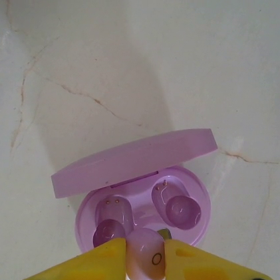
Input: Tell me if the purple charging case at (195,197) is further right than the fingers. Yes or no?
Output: Yes
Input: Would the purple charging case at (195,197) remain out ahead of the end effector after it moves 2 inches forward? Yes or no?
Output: No
